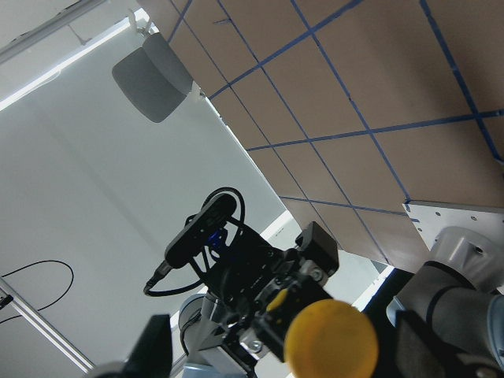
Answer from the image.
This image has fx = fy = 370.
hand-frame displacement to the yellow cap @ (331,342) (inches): 1.1 to the right, then 0.9 down, then 0.9 forward
